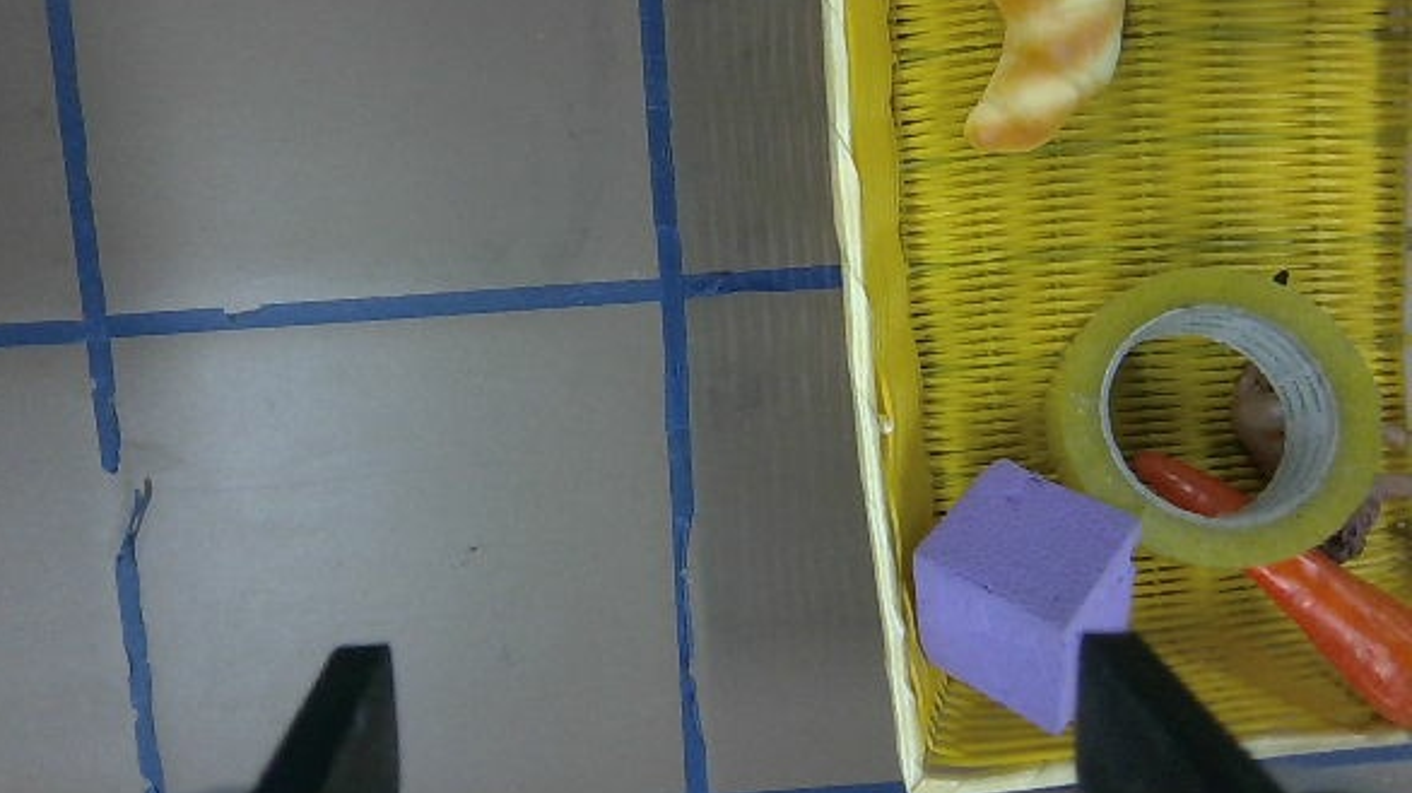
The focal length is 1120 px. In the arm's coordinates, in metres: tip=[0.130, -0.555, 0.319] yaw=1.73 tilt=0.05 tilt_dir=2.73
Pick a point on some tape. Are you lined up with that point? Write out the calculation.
Tape: pixel (1324, 384)
Going straight down, the gripper lands at: (661, 350)
Offset right in the picture ≈ 0.242 m
Offset up in the picture ≈ -0.008 m
Picture right, in the arm's axes = (cos(yaw), sin(yaw)) = (cos(1.73), sin(1.73)) = (-0.159, 0.987)
Picture up, in the arm's axes = (-sin(yaw), cos(yaw)) = (-0.987, -0.159)
Move = offset right × picture right + offset up × picture up = 0.242 × (-0.159, 0.987) + (-0.008) × (-0.987, -0.159) = (-0.031, 0.240) m
New position = tip + move = (0.130, -0.555) + (-0.031, 0.240) = (0.099, -0.315) m
Distance to move = √((-0.031)² + 0.240²) = 0.242 m
Lined up (within 0.02 m)? 0.242 ≥ 0.02, so no
